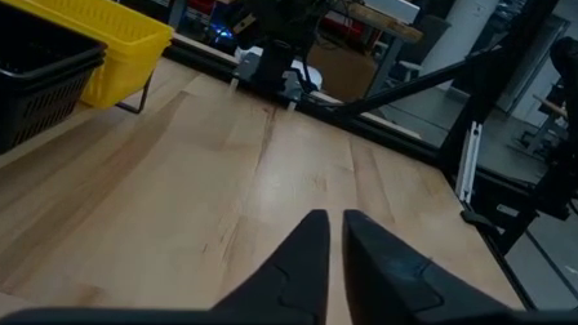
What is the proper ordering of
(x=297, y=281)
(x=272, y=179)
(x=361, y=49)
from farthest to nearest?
(x=361, y=49) → (x=272, y=179) → (x=297, y=281)

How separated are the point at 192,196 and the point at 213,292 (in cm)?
12.1

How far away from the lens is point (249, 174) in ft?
1.615

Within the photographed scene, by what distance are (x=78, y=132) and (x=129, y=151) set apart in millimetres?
54

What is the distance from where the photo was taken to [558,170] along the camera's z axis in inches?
30.33

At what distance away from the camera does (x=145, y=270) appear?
0.309 m

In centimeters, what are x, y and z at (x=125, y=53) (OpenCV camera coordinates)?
(-13.9, -9.3, 35.9)

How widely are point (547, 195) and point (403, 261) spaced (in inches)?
34.13

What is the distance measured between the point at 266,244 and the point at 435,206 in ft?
1.093

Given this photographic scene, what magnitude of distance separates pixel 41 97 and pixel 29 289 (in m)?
0.124

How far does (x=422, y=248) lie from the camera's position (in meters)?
0.495

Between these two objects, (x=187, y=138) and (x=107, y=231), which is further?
(x=187, y=138)

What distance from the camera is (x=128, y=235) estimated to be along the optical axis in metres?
0.333

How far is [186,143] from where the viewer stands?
49.8cm

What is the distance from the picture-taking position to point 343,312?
0.348 m

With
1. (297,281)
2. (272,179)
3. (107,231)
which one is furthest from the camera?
(272,179)

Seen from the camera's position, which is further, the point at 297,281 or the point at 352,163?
the point at 352,163

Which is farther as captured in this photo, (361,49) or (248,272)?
(361,49)

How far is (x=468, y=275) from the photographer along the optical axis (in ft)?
1.569

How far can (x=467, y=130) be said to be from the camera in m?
0.756

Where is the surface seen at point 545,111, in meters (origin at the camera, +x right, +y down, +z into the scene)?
(2.427, -0.483, 3.845)

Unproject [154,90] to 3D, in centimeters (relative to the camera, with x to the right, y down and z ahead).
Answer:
(-19.1, -10.2, 59.9)

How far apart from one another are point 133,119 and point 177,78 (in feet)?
0.631
